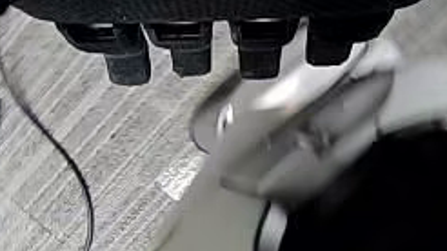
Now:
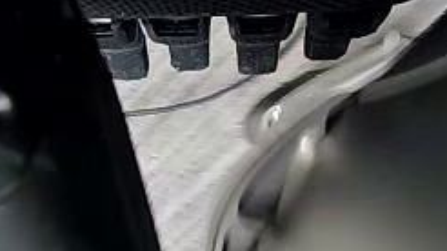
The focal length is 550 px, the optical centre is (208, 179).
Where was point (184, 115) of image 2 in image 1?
out of view
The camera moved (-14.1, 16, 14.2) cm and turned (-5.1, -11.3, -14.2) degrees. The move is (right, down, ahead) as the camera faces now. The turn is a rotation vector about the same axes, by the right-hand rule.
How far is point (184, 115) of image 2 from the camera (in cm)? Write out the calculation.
In image 1: out of view, so can't triangulate
Estimated depth ≈ 62.0 cm
